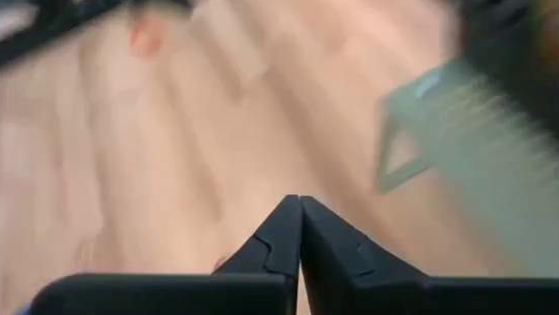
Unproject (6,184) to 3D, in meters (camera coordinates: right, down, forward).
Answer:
(-0.389, 0.039, 0.459)

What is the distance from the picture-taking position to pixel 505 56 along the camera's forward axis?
0.210 m

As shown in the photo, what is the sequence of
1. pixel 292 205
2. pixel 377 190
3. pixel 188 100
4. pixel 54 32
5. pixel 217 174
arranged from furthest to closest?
pixel 54 32
pixel 188 100
pixel 217 174
pixel 377 190
pixel 292 205

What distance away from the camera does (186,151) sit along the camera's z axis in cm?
42.0

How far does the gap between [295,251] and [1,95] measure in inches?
27.71

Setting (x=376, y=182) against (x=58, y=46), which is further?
(x=58, y=46)

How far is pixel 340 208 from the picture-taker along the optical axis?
347 millimetres

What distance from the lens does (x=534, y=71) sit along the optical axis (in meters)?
0.203

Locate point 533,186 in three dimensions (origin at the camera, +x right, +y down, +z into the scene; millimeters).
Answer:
(132, 15, 174)

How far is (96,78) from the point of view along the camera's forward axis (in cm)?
52.5

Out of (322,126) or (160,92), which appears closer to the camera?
(322,126)

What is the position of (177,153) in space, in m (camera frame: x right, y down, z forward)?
(-0.131, -0.005, 0.422)

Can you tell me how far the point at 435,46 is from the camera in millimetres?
415

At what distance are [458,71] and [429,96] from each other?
1.06 inches

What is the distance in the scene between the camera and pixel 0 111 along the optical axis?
0.538 m

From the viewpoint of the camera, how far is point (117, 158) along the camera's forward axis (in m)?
0.440

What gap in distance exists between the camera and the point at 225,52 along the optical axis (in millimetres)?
489

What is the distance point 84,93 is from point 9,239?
23.3cm

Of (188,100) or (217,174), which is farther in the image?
(188,100)

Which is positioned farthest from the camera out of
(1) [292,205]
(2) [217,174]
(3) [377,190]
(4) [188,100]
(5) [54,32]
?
(5) [54,32]

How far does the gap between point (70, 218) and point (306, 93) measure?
0.338 meters

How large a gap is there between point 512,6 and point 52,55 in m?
0.679
